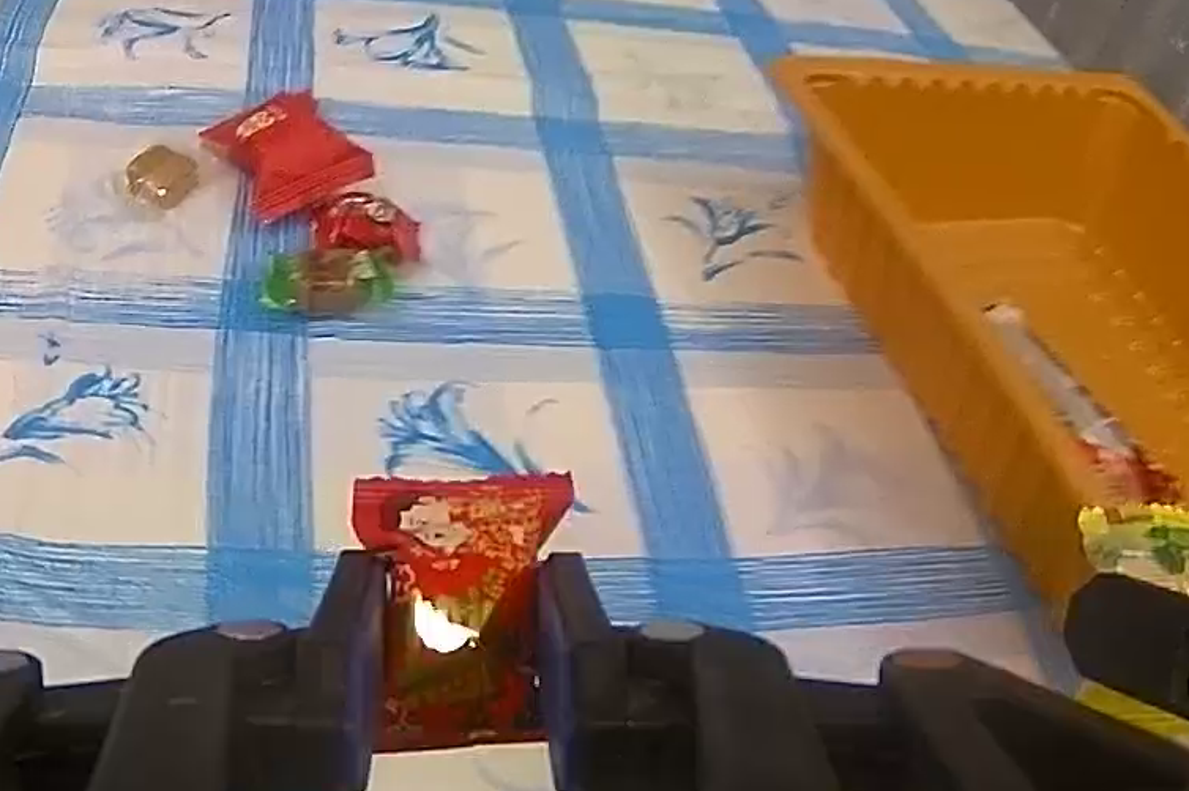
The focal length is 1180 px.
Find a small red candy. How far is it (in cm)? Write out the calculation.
Position in the image: (344, 224)
Endpoints: (316, 214), (419, 234)
Size in pixels = √((419 - 316)² + (234 - 214)²) = 105 px
Physical size ≈ 3.5 cm
Depth = focal length × physical size / size in pixels = 1180 × 3.5 / 105 = 39.3 cm
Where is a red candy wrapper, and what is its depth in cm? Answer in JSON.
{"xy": [459, 544], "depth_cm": 14.9}
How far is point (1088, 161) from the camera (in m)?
0.47
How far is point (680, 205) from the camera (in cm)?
44.7
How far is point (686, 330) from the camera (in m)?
0.39
